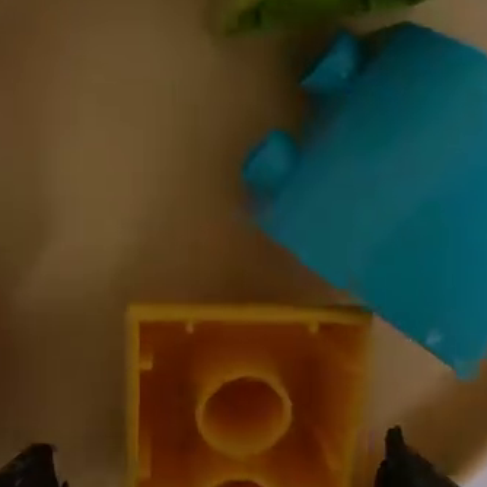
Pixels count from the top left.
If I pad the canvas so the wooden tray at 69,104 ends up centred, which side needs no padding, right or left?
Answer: Right.
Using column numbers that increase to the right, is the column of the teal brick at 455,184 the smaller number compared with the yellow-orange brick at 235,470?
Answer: No.
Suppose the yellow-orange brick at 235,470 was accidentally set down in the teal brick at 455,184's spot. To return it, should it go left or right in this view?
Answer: Left.
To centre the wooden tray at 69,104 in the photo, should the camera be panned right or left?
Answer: Left.
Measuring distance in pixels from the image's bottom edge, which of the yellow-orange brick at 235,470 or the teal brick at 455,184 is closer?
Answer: The yellow-orange brick.
